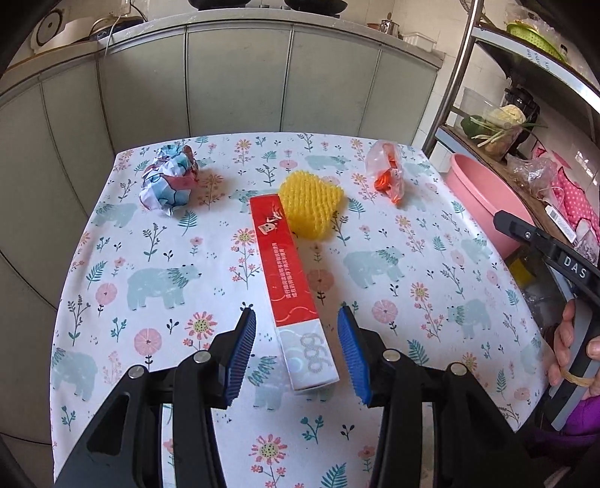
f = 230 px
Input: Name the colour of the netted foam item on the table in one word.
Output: Yellow
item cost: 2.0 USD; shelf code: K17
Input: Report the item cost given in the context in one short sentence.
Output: The item cost is 2.0 USD.
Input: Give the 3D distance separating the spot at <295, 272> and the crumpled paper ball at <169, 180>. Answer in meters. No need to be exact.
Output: 0.14 m
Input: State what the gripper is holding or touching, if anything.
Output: The gripper doesn't appear to be holding anything, as its jaws are open.
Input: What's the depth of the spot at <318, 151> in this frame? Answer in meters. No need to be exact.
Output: 0.31 m
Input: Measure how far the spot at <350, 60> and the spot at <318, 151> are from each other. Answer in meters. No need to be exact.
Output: 0.80 m
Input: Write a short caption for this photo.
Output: Gripper above a patterned table
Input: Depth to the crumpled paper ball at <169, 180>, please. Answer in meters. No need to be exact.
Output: 0.18 m
